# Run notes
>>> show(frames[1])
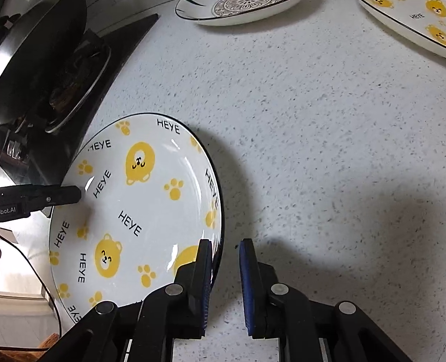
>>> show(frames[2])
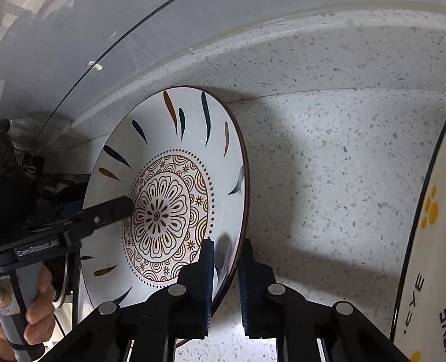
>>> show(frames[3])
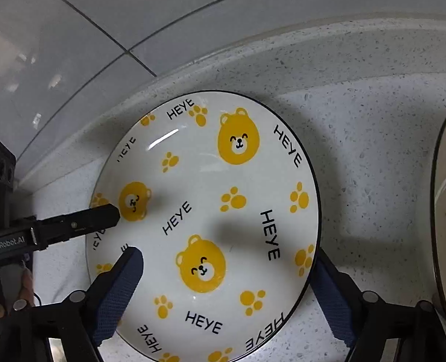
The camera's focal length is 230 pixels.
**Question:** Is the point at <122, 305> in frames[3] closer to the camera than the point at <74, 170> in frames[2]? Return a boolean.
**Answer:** true

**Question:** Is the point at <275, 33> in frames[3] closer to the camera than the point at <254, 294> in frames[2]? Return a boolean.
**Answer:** false

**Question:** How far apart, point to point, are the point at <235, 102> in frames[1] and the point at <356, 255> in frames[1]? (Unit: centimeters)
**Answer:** 13.9 centimetres

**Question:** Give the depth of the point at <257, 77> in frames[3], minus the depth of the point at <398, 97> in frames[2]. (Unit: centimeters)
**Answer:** 6.3 centimetres

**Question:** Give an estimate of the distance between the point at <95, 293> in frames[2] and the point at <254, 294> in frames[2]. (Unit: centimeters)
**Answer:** 15.5 centimetres

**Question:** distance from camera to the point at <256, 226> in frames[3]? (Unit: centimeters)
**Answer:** 13.9 centimetres

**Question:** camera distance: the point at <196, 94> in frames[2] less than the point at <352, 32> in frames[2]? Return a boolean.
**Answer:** false

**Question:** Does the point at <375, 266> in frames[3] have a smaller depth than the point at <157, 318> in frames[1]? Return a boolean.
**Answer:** false

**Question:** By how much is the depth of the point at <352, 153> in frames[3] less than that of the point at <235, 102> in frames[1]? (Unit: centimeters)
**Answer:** 4.8 centimetres

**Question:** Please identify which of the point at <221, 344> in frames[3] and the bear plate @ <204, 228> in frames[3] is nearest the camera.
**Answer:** the point at <221, 344> in frames[3]

